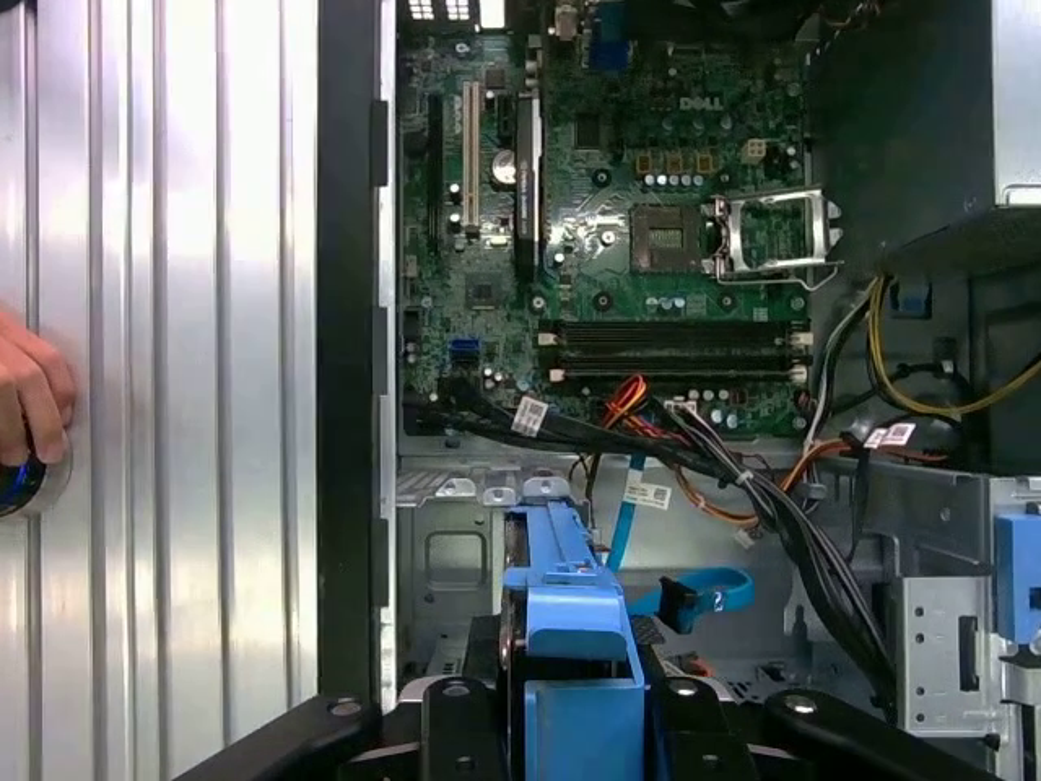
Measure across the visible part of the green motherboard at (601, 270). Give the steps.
Physical size ≈ 20.4 cm
Endpoints: (599, 401), (606, 66)
Size in pixels = √((606 - 599)² + (401 - 66)²) = 335 px
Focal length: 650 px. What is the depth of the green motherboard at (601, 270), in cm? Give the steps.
Depth = focal length · physical size / size in pixels = 650 · 20.4 / 335 = 39.6 cm
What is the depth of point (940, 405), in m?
0.40
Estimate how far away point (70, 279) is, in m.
0.40
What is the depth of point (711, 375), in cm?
37.9
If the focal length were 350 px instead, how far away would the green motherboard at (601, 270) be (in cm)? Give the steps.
Depth = focal length · physical size / size in pixels = 350 · 20.4 / 335 = 21.3 cm
